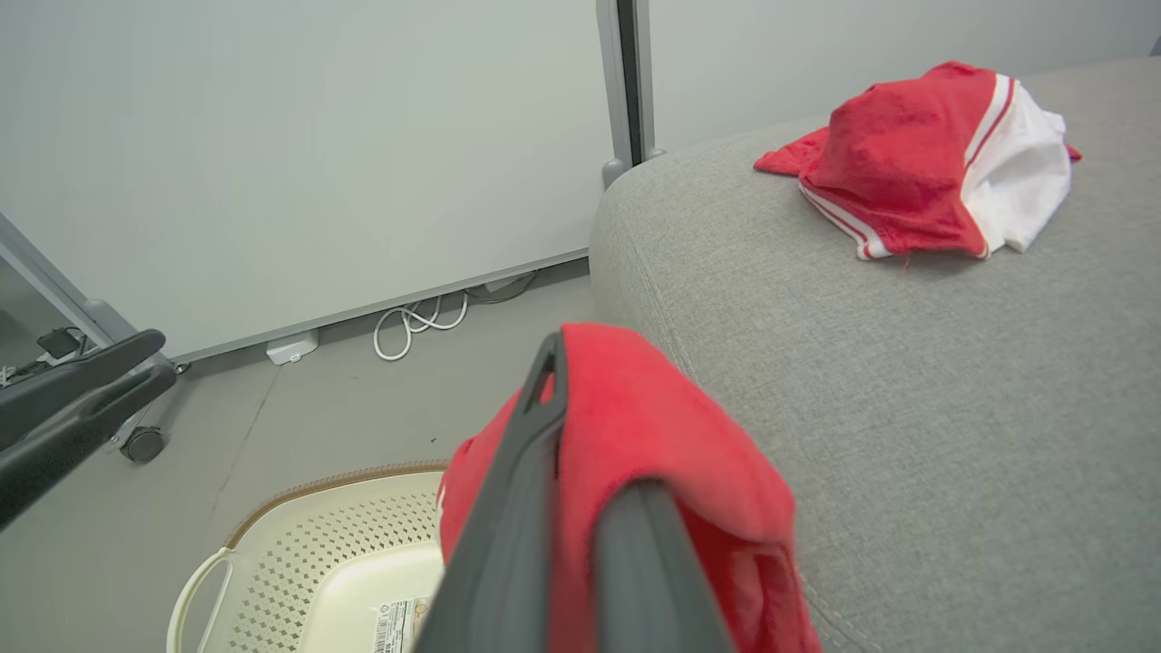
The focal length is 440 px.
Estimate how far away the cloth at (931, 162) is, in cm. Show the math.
Physical size ≈ 13.9 cm
Opposite edges: (856, 97), (1028, 245)
Size in pixels = √((1028 − 856)² + (245 − 97)²) = 227 px
Depth = focal length × physical size ÷ size in pixels = 440 × 13.9 ÷ 227 = 26.9 cm
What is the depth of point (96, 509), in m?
0.706
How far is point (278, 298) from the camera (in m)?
0.817
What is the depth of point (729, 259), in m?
0.323
